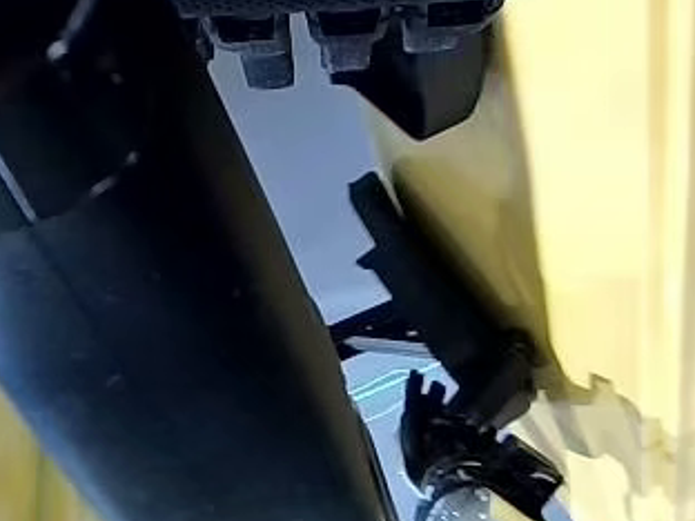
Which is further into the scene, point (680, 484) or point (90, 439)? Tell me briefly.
Seen from the camera, of point (680, 484) and point (90, 439) the further one is point (680, 484).
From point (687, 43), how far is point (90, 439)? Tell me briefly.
A string stretched from point (687, 43) to point (90, 439) would measure 0.19m.
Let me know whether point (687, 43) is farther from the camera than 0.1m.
yes
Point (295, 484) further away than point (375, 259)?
no
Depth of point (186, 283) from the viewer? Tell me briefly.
From the lens, point (186, 283) is about 0.06m away.
